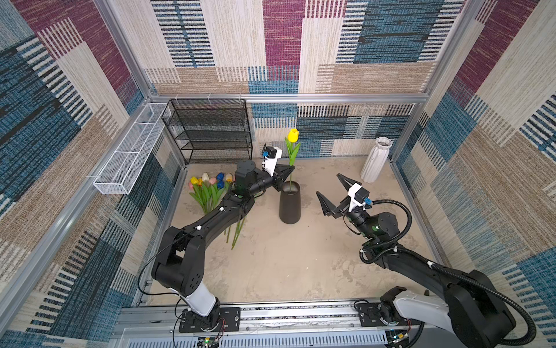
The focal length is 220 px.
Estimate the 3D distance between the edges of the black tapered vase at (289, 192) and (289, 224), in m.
0.172
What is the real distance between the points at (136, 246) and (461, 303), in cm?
99.9
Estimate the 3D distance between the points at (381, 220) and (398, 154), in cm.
81.3
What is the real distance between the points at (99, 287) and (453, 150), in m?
1.324
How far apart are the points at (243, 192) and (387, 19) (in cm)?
78.0
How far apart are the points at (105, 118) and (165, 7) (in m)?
0.415
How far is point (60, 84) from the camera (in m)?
0.571
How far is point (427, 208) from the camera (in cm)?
101.5
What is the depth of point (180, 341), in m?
0.709
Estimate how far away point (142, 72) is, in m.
0.870
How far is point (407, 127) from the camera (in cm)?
110.8
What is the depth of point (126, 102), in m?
0.826
